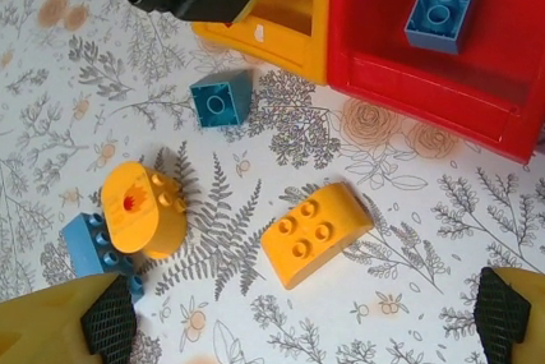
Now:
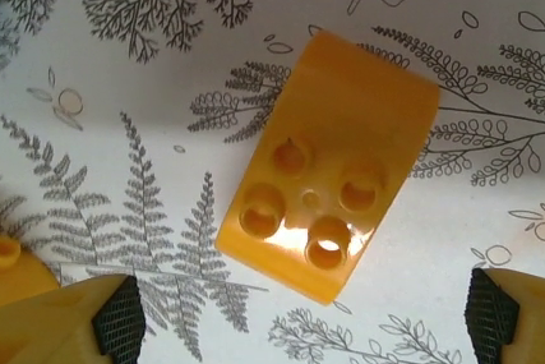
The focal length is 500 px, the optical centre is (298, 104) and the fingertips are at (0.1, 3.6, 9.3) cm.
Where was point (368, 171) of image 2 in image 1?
[329, 227]
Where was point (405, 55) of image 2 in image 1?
[368, 208]
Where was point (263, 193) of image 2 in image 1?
[291, 219]
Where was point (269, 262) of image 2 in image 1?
[277, 247]
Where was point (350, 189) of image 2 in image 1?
[319, 230]
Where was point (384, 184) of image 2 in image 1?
[331, 236]
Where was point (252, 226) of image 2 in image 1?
[280, 228]
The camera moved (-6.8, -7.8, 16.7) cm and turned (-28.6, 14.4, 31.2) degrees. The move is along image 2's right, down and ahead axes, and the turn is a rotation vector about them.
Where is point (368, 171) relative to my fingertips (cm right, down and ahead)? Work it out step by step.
Same point in image 1: (329, 227)
Lens distortion: small
With the camera's turn undone = (329, 227) rotated by (28.6, -14.4, -31.2) degrees = (197, -16)
Disparity in y = -16 − 171 = -187 px
Pixels from centre = -16 − 104 = -120 px
Depth = (focal length × move down − pixels from centre × move ahead) ÷ disparity = (500 × (-7.8) − (-120) × 16.7) ÷ (-187) = (-3900 − (-2004)) ÷ (-187) = -1896 ÷ (-187) = 10.1 cm
Right of the camera = (x − centre x) × depth ÷ focal length = (368 − 298) × 10.1 ÷ 500 = 1.4 cm
Down from the camera = (y − centre y) × depth ÷ focal length = (171 − 104) × 10.1 ÷ 500 = 1.4 cm
From the fingertips = (right, down, depth) − fingertips = (1.4, 1.4, 10.1) − (0.1, 3.6, 9.3) = (1.3, -2.2, 0.8) cm
Between the fingers? no
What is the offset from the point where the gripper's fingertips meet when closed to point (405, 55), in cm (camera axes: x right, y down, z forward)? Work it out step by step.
Same point in image 1: (368, 208)
Lens distortion: small
With the camera's turn undone = (368, 208) rotated by (28.6, -14.4, -31.2) degrees = (221, -54)
Disparity in x = 221 − 405 = -184 px
Pixels from centre = 221 − 298 = -77 px
Depth = (focal length × move right − pixels from centre × move ahead) ÷ disparity = (500 × (-6.8) − (-77) × 16.7) ÷ (-184) = (-3400 − (-1285.9)) ÷ (-184) = -2114.1 ÷ (-184) = 11.5 cm
Right of the camera = (x − centre x) × depth ÷ focal length = (405 − 298) × 11.5 ÷ 500 = 2.5 cm
Down from the camera = (y − centre y) × depth ÷ focal length = (55 − 104) × 11.5 ÷ 500 = -1.1 cm
From the fingertips = (right, down, depth) − fingertips = (2.5, -1.1, 11.5) − (0.1, 3.6, 9.3) = (2.4, -4.7, 2.2) cm
Between the fingers? no
